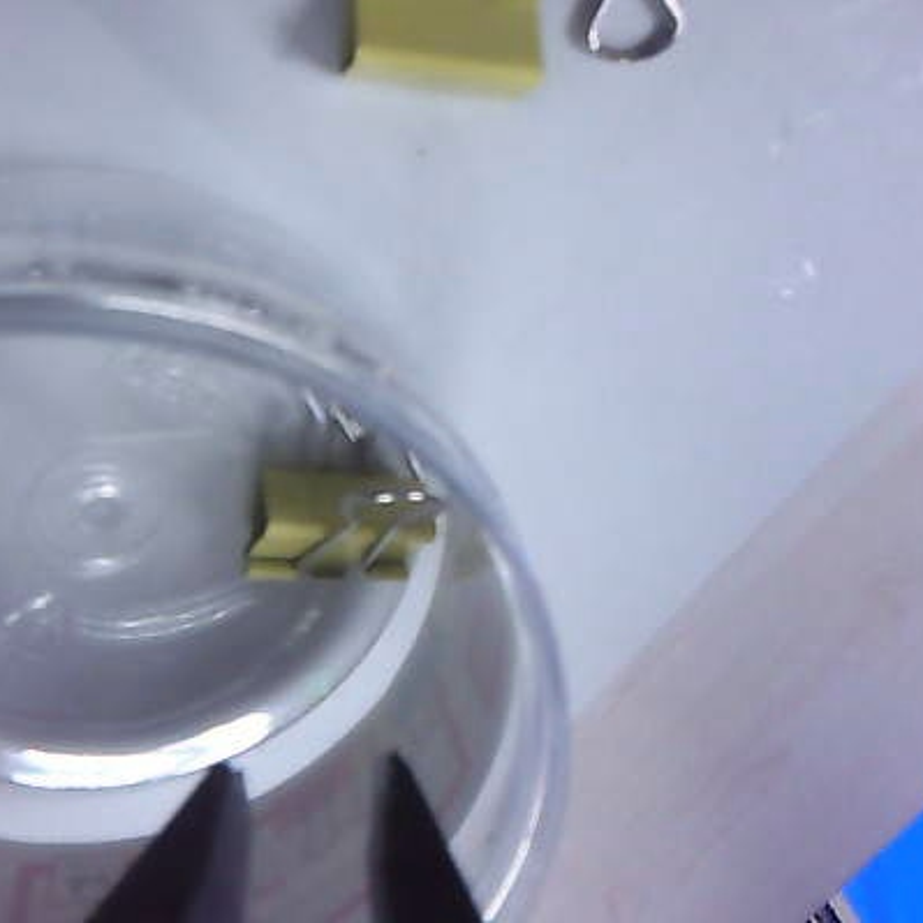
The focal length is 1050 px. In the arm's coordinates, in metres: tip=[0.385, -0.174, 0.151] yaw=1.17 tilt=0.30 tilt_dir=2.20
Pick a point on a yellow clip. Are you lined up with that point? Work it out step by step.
Yellow clip: pixel (334, 523)
Spot straight below the gripper: (291, 534)
Gap right in the image ≈ 0.006 m
Gap up in the image ≈ 0.001 m
Image right, in the arm's axes = (cos(yaw), sin(yaw)) = (cos(1.17), sin(1.17)) = (0.390, 0.921)
Image up, in the arm's axes = (-sin(yaw), cos(yaw)) = (-0.921, 0.390)
Move = gap right · image right + gap up · image up = 0.006 · (0.390, 0.921) + 0.001 · (-0.921, 0.390) = (0.001, 0.006) m
Target = tip + move = (0.385, -0.174) + (0.001, 0.006) = (0.386, -0.168) m
Length of the move = √(0.001² + 0.006²) = 0.006 m
Lined up (within 0.02 m)? 0.006 < 0.02, so yes
